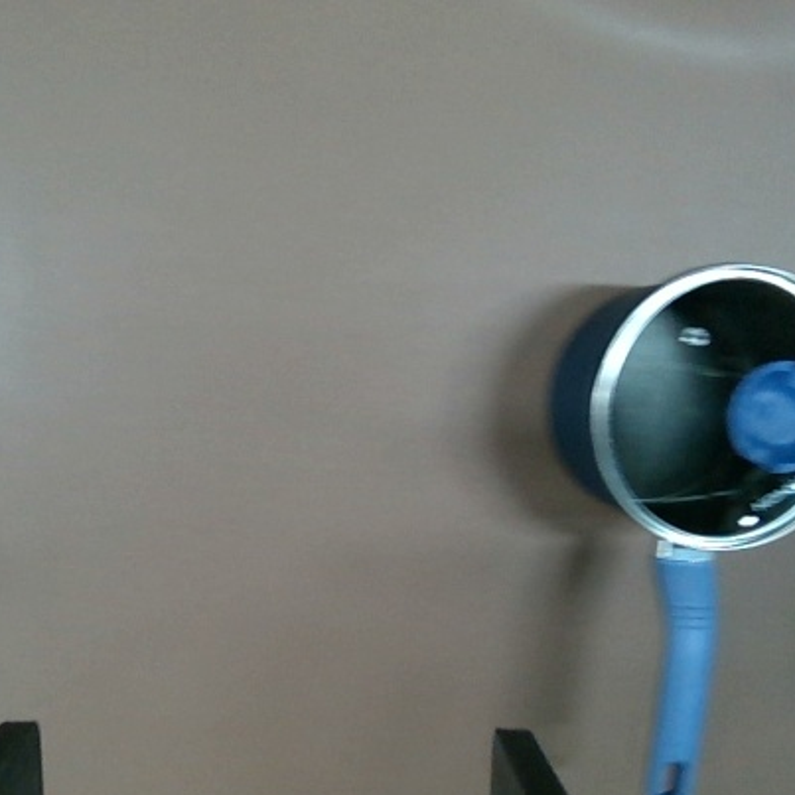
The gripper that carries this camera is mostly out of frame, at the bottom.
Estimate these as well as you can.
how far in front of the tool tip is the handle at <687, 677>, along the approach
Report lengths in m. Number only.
0.306
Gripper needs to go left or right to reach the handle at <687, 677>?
right
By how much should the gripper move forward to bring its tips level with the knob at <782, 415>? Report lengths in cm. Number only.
26.0
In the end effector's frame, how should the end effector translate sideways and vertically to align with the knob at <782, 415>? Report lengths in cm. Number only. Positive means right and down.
26.6, -7.6
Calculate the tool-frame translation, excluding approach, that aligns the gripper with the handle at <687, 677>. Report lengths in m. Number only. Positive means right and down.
0.243, 0.088
